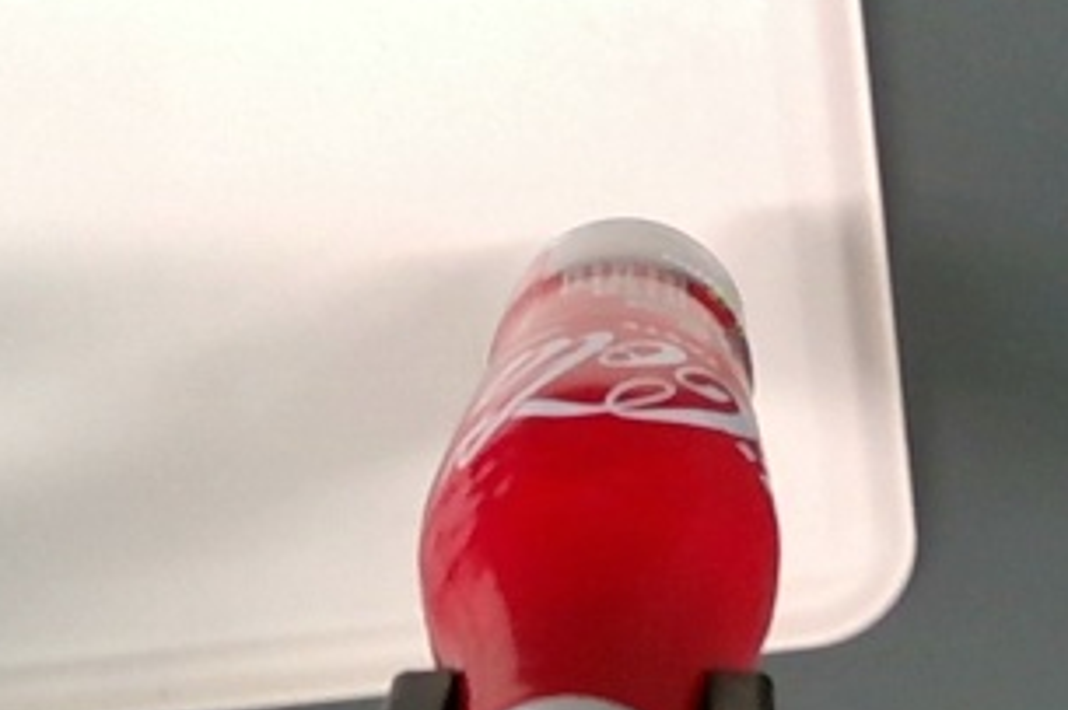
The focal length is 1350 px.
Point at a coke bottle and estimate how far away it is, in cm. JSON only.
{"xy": [600, 519], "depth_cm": 17.0}
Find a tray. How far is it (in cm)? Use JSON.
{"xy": [40, 197], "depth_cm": 37.9}
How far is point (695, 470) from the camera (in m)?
0.182
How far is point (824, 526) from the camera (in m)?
0.405
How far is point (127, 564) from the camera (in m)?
0.413
